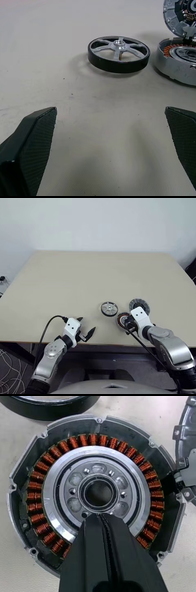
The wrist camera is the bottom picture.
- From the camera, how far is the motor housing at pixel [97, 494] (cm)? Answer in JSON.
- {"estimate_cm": 11.3}
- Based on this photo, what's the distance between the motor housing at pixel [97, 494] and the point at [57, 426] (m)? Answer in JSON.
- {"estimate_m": 0.045}
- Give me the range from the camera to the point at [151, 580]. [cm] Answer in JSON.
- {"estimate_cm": 6.0}
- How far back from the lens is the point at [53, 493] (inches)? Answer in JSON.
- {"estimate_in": 4.2}
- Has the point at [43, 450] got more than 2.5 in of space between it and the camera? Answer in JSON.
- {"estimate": true}
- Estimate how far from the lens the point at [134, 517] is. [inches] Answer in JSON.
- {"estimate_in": 4.5}
